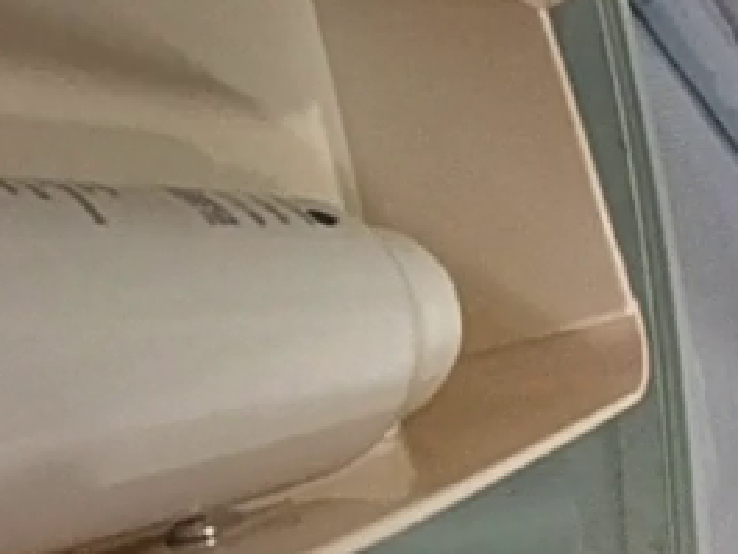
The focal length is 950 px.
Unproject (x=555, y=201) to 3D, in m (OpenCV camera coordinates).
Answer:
(0.035, -0.014, 0.178)

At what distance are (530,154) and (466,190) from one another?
1.5 centimetres

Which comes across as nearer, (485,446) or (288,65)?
(485,446)

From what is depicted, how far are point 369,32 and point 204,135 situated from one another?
4.9 centimetres

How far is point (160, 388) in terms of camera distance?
0.309ft

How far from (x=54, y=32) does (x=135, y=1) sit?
0.066ft

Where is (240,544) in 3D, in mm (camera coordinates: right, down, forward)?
(-14, 30, 104)

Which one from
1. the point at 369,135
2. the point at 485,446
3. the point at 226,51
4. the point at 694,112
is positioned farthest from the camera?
the point at 694,112

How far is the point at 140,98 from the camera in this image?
0.513ft

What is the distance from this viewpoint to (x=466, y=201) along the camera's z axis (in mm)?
187

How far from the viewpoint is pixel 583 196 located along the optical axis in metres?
0.175

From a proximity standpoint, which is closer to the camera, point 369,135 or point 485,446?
point 485,446

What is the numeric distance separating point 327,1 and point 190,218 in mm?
106

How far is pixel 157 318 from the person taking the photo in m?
0.096

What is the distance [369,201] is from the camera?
19.9cm

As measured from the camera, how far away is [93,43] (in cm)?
14.9

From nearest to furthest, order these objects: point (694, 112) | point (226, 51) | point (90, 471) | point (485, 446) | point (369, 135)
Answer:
1. point (90, 471)
2. point (485, 446)
3. point (226, 51)
4. point (369, 135)
5. point (694, 112)

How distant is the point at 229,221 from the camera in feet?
0.373

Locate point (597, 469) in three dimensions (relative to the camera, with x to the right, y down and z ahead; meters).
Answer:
(0.058, 0.049, 0.235)

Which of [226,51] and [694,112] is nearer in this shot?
[226,51]

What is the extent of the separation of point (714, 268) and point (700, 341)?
4.2 centimetres

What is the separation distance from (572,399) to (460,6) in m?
0.080

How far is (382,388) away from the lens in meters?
0.126
